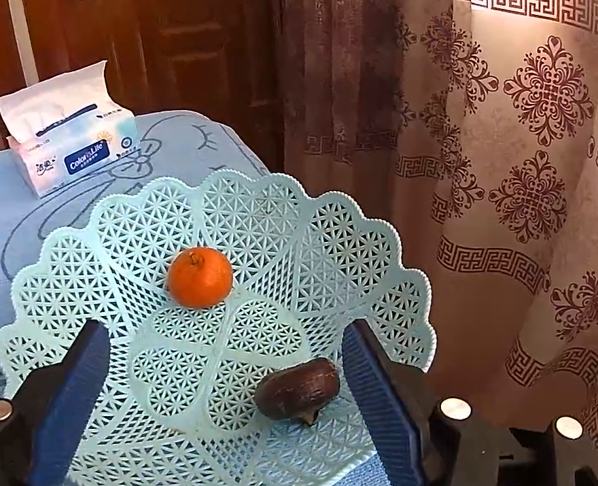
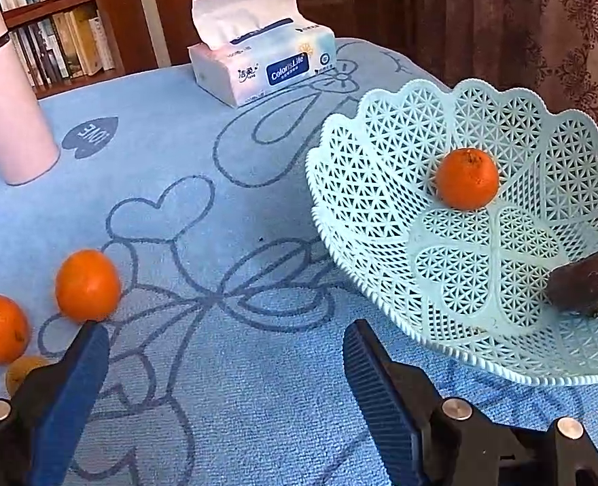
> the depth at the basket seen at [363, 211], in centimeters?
22.7 centimeters.
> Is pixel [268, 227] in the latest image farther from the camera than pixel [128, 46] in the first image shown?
No.
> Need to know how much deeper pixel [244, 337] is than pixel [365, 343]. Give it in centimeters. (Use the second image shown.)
9.2 centimeters.
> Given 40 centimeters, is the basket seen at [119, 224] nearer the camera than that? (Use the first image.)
Yes.
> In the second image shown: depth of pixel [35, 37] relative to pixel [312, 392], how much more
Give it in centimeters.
80.8 centimeters.
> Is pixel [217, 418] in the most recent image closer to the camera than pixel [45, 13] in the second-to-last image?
Yes.
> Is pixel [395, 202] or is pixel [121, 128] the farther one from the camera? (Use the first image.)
Pixel [395, 202].
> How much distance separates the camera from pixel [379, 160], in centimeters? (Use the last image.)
24.8 centimeters.
